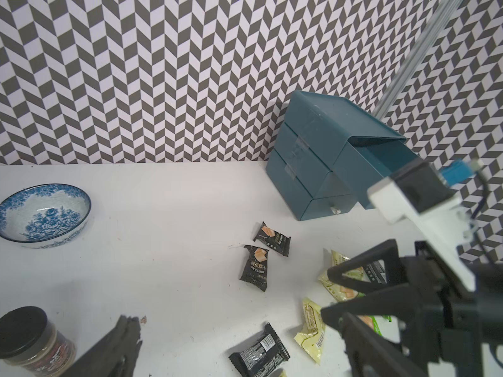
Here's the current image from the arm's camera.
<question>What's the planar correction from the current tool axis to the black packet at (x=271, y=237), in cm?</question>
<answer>Move 10.3 centimeters right and 20.2 centimeters down.</answer>
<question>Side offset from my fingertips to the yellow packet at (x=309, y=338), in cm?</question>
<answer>Maybe 13.5 centimeters right.</answer>
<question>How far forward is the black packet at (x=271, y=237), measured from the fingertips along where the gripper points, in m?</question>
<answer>0.327 meters.</answer>
